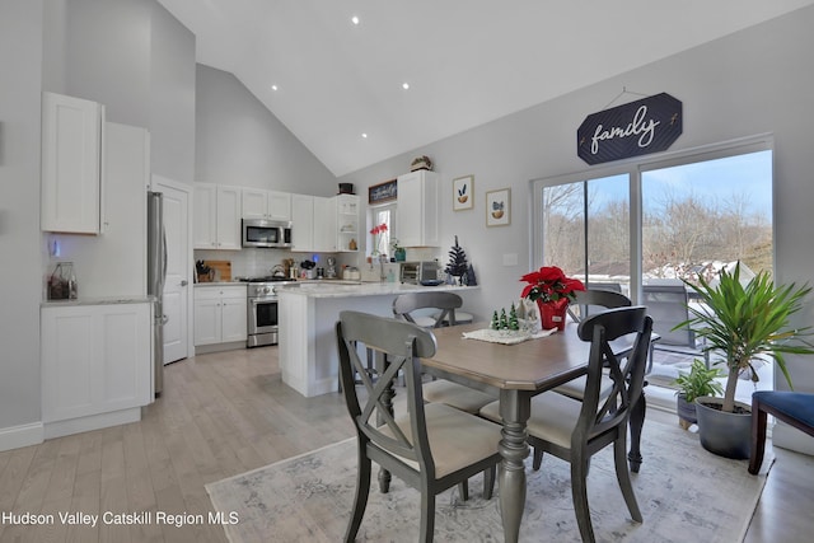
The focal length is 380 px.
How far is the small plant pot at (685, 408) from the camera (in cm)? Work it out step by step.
Edges: (682, 393), (686, 429)
Actual size ≈ 25.7 cm
Apparent size = √((686 − 682)² + (429 − 393)²) = 36 px
Distance = focal length × actual size ÷ apparent size = 380 × 25.7 ÷ 36 = 271.3 cm
